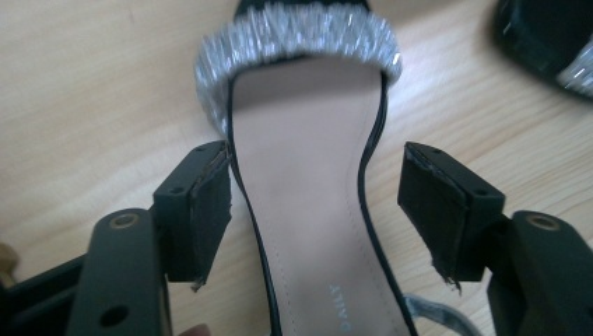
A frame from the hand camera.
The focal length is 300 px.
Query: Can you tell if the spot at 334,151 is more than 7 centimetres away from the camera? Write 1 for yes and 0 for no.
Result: 1
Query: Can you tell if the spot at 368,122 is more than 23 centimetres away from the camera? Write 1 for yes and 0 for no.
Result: 0
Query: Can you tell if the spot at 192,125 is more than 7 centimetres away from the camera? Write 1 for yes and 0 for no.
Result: 1
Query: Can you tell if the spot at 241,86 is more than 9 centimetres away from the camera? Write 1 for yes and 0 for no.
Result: 1
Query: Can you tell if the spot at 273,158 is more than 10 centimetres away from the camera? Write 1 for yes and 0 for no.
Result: 1
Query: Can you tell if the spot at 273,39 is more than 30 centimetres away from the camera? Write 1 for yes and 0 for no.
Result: 0
